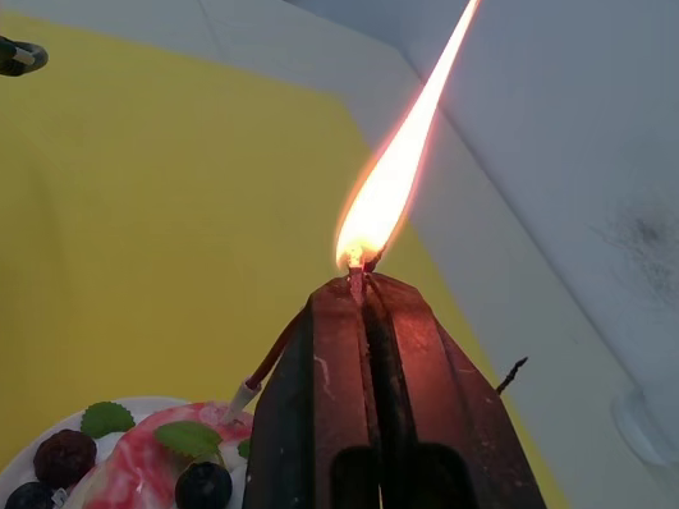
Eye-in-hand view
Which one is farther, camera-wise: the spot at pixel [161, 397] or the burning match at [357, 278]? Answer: spot at pixel [161, 397]
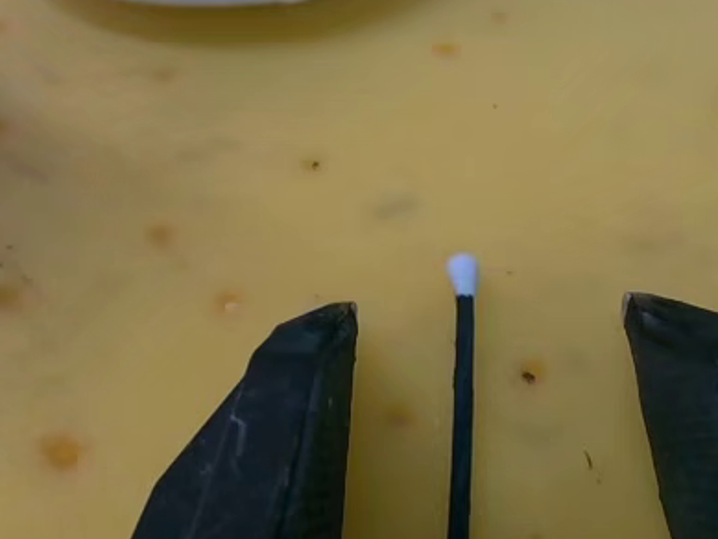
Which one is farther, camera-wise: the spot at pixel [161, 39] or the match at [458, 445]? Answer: spot at pixel [161, 39]
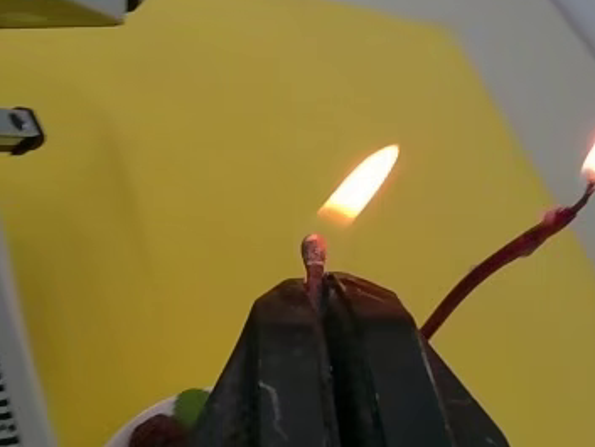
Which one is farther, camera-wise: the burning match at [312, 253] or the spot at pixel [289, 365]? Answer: burning match at [312, 253]
